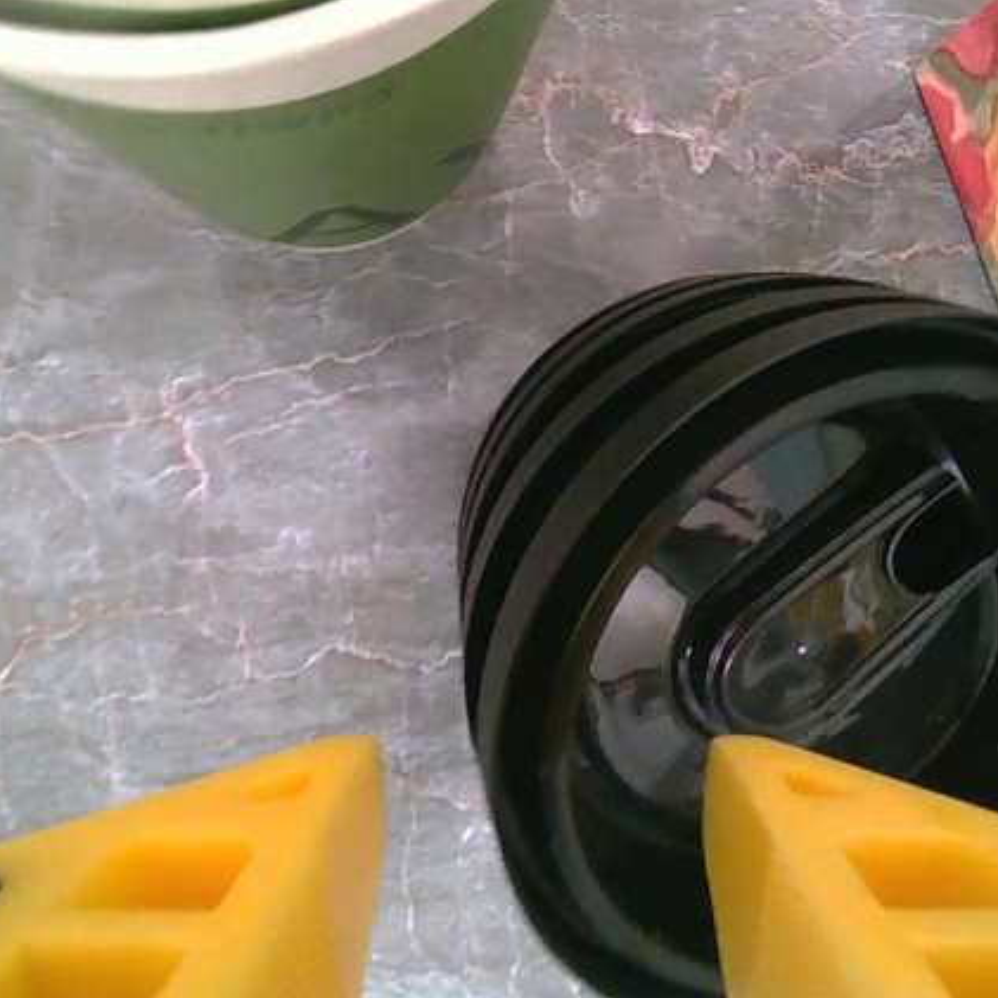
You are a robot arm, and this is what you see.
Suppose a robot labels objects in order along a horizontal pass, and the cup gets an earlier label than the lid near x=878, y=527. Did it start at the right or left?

left

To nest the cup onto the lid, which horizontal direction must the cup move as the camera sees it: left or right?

right

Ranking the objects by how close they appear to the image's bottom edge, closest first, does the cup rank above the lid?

no

